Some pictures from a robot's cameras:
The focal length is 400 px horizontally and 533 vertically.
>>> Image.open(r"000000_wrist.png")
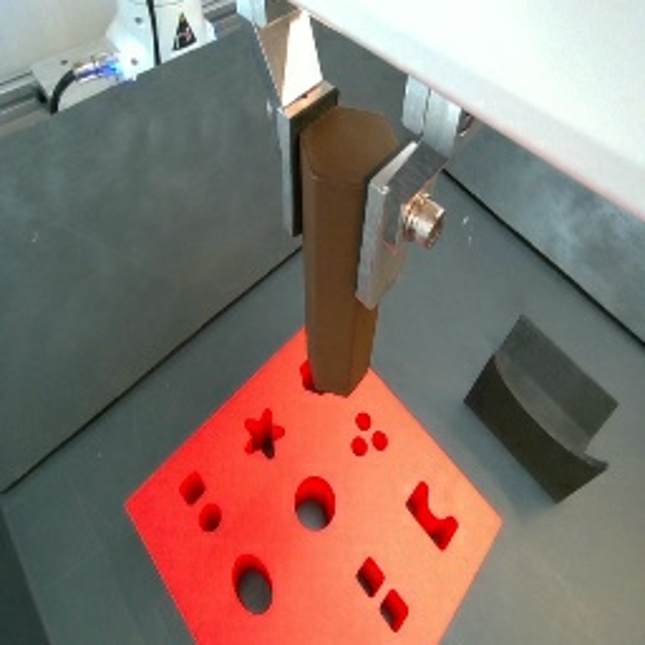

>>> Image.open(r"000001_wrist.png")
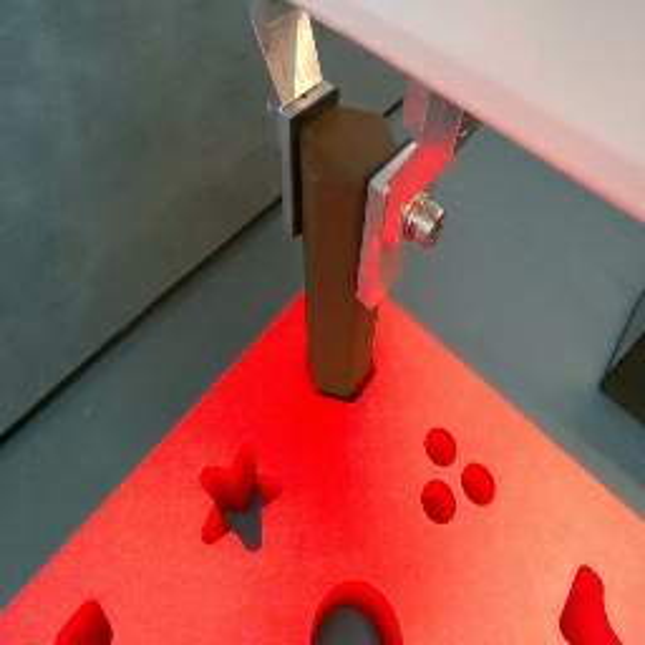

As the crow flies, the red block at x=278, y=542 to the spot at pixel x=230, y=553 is 0.8 inches.
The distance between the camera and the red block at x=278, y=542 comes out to 6.5 inches.
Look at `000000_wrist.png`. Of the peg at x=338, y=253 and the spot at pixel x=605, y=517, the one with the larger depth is the spot at pixel x=605, y=517.
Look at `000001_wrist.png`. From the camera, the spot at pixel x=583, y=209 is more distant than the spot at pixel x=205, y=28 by 1.7 inches.
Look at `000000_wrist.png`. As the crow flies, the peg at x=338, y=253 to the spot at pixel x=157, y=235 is 12.9 inches.
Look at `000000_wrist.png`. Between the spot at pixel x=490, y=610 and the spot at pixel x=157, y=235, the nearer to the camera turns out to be the spot at pixel x=490, y=610.
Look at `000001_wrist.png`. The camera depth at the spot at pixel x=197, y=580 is 6.2 inches.
